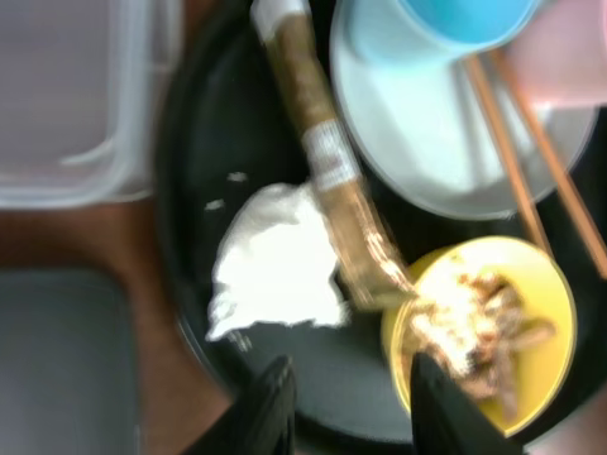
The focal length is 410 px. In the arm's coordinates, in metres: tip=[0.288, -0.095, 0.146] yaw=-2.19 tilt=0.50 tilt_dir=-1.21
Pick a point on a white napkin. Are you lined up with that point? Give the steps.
White napkin: at (275, 264)
Spot straight below the gripper: (283, 281)
Offset right in the image ≈ -0.006 m
Offset up in the image ≈ 0.010 m
Image right, in the arm's axes = (cos(yaw), sin(yaw)) = (cos(-2.19), sin(-2.19)) = (-0.580, -0.814)
Image up, in the arm's axes = (-sin(yaw), cos(yaw)) = (0.814, -0.580)
Move = offset right · image right + offset up · image up = -0.006 · (-0.580, -0.814) + 0.010 · (0.814, -0.580) = (0.012, -0.001) m
New position = tip + move = (0.288, -0.095) + (0.012, -0.001) = (0.300, -0.096) m
Length of the move = √(0.012² + (-0.001)²) = 0.012 m
Lined up (within 0.02 m)? 0.012 < 0.02, so yes
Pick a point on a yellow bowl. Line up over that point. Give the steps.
Yellow bowl: at (514, 258)
Spot straight below the gripper: (283, 281)
Offset right in the image ≈ 0.145 m
Offset up in the image ≈ 0.008 m
Image right, in the arm's axes = (cos(yaw), sin(yaw)) = (cos(-2.19), sin(-2.19)) = (-0.580, -0.814)
Image up, in the arm's axes = (-sin(yaw), cos(yaw)) = (0.814, -0.580)
Move = offset right · image right + offset up · image up = 0.145 · (-0.580, -0.814) + 0.008 · (0.814, -0.580) = (-0.078, -0.123) m
New position = tip + move = (0.288, -0.095) + (-0.078, -0.123) = (0.210, -0.218) m
Length of the move = √((-0.078)² + (-0.123)²) = 0.146 m
Lined up to begin with (within 0.02 m)? 0.146 ≥ 0.02, so no
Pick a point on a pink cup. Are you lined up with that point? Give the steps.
Pink cup: at (603, 51)
Spot straight below the gripper: (283, 281)
Offset right in the image ≈ 0.146 m
Offset up in the image ≈ 0.116 m
Image right, in the arm's axes = (cos(yaw), sin(yaw)) = (cos(-2.19), sin(-2.19)) = (-0.580, -0.814)
Image up, in the arm's axes = (-sin(yaw), cos(yaw)) = (0.814, -0.580)
Move = offset right · image right + offset up · image up = 0.146 · (-0.580, -0.814) + 0.116 · (0.814, -0.580) = (0.010, -0.186) m
New position = tip + move = (0.288, -0.095) + (0.010, -0.186) = (0.298, -0.281) m
Length of the move = √(0.010² + (-0.186)²) = 0.186 m
Lined up (within 0.02 m)? 0.186 ≥ 0.02, so no
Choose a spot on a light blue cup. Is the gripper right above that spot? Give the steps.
Light blue cup: at (407, 32)
Spot straight below the gripper: (283, 281)
Offset right in the image ≈ 0.047 m
Offset up in the image ≈ 0.116 m
Image right, in the arm's axes = (cos(yaw), sin(yaw)) = (cos(-2.19), sin(-2.19)) = (-0.580, -0.814)
Image up, in the arm's axes = (-sin(yaw), cos(yaw)) = (0.814, -0.580)
Move = offset right · image right + offset up · image up = 0.047 · (-0.580, -0.814) + 0.116 · (0.814, -0.580) = (0.067, -0.106) m
New position = tip + move = (0.288, -0.095) + (0.067, -0.106) = (0.355, -0.201) m
Length of the move = √(0.067² + (-0.106)²) = 0.125 m
Lined up (within 0.02 m)? 0.125 ≥ 0.02, so no
